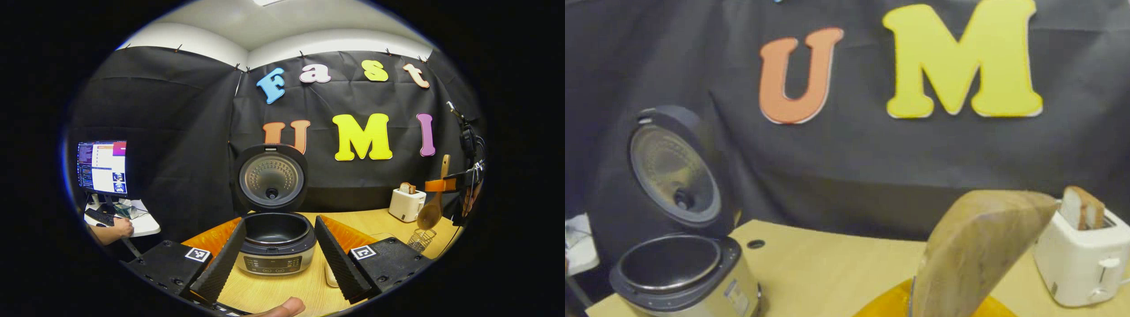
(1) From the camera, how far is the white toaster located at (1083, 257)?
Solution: 30.0 cm
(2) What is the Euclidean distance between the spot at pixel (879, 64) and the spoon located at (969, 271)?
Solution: 70.6 cm
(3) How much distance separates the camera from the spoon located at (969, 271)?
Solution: 7.7 cm
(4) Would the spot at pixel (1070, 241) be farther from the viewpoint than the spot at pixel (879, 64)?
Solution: no
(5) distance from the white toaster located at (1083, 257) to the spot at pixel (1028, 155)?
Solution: 28.5 cm
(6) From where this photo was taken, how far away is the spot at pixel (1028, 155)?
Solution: 52.3 cm
